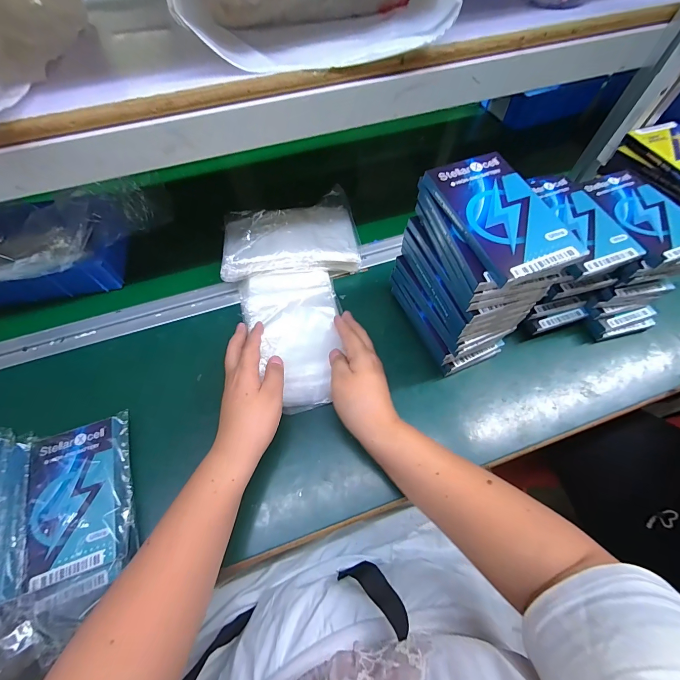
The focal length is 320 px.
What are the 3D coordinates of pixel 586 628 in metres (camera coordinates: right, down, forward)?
(0.143, 0.167, 0.187)

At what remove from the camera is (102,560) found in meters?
0.29

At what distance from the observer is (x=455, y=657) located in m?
0.21

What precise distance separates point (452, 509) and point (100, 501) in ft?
1.07

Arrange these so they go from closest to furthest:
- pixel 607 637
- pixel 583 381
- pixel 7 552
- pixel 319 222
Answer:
pixel 607 637 < pixel 7 552 < pixel 583 381 < pixel 319 222

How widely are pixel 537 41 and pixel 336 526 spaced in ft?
1.72

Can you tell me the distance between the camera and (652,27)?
36.0 cm

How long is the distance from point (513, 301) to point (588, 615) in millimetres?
224

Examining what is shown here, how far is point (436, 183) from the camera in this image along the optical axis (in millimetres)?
297

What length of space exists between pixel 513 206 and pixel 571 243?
0.183ft

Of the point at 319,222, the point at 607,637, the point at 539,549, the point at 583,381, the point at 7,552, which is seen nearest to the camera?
the point at 607,637

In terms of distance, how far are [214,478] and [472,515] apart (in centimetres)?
21.8

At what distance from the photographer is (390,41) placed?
0.949ft

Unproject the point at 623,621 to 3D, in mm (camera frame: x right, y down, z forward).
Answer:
(158, 157, 180)

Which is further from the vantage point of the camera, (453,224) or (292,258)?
(292,258)

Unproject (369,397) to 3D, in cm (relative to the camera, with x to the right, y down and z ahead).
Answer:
(2.8, 5.4, 30.6)

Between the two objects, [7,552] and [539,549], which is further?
[7,552]

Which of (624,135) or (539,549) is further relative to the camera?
(624,135)

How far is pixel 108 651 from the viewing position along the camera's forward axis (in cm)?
21.1

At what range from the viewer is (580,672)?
168 millimetres

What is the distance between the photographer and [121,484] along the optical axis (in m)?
0.32

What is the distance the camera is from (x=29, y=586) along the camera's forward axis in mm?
279

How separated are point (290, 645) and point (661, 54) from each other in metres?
0.74
